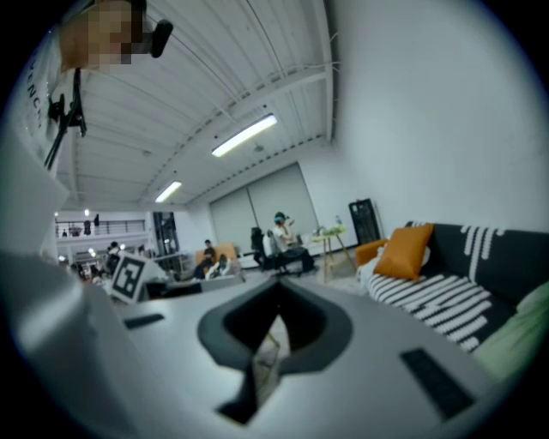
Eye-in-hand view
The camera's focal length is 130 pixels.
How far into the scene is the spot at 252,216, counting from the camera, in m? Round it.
Maybe 3.88 m.
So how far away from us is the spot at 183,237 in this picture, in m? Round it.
Depth: 4.80 m.
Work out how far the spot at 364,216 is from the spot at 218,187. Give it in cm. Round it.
Around 420 cm.
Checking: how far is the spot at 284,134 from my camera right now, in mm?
I'd estimate 2588 mm.
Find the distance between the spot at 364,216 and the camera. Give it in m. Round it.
I'd estimate 1.99 m.
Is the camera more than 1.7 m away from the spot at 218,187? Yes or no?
Yes
